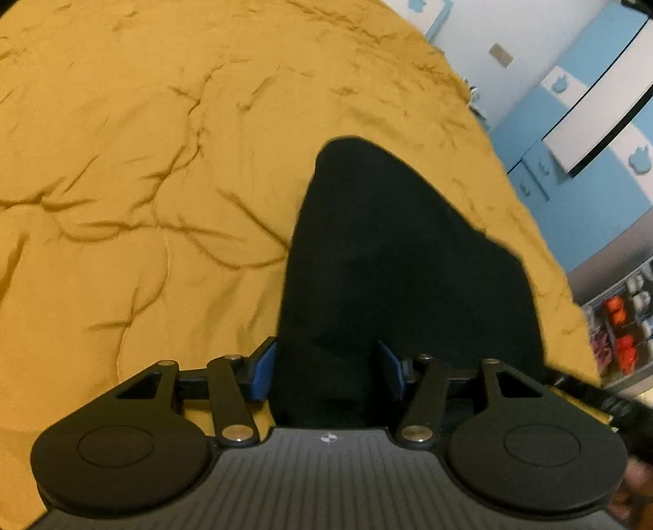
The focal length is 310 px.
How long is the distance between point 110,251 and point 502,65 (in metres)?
2.26

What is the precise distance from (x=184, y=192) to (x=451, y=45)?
2005mm

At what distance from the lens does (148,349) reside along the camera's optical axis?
13.3cm

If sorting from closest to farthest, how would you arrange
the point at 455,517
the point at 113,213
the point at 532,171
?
the point at 455,517 < the point at 113,213 < the point at 532,171

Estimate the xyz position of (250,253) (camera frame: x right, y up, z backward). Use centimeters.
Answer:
(-5.3, 1.1, -19.9)

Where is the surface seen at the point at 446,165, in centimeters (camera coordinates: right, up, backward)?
(18.4, 16.4, -43.5)

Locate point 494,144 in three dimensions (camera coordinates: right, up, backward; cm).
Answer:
(119.0, 90.3, -182.9)

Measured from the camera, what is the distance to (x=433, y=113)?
0.60m

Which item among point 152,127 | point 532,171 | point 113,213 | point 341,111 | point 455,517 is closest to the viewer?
point 455,517

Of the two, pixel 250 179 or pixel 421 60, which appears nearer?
pixel 250 179

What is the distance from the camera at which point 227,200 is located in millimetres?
216

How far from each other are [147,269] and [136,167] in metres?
0.09

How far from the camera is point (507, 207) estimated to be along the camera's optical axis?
0.49 meters

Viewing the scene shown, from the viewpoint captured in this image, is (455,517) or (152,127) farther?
(152,127)

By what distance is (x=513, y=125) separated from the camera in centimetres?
166.5

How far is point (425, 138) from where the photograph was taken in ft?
1.50

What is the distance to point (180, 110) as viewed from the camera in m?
0.24

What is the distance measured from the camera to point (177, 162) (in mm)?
212

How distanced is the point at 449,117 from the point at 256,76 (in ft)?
1.81

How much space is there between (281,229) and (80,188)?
0.513ft

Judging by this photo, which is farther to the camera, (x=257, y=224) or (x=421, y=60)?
(x=421, y=60)

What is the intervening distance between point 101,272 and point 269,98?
276mm

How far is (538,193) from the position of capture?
4.606ft
